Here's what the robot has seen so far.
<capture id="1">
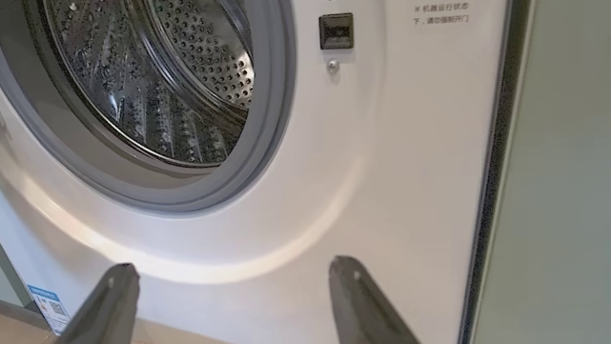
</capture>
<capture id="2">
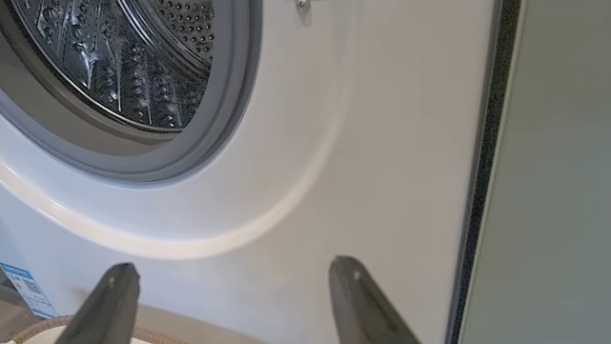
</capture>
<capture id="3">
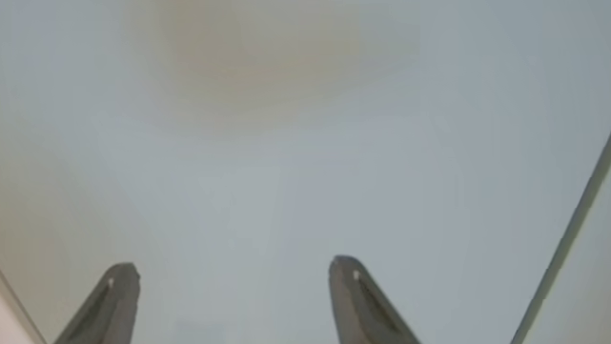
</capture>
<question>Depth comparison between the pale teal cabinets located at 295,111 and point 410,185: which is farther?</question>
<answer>point 410,185</answer>
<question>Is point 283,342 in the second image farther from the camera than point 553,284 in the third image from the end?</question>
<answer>Yep.</answer>
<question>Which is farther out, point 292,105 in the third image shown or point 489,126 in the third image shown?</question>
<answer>point 489,126 in the third image shown</answer>
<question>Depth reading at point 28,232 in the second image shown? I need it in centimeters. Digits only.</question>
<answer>51.5</answer>
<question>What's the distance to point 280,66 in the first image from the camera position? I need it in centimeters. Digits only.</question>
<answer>33.7</answer>
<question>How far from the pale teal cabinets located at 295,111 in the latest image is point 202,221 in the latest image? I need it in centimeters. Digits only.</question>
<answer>9.3</answer>
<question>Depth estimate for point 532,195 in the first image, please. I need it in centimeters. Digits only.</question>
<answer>31.0</answer>
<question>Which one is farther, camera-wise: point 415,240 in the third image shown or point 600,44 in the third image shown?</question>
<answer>point 415,240 in the third image shown</answer>
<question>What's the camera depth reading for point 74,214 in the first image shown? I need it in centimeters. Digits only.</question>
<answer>51.6</answer>
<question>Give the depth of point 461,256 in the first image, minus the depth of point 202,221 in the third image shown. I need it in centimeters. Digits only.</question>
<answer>5.5</answer>
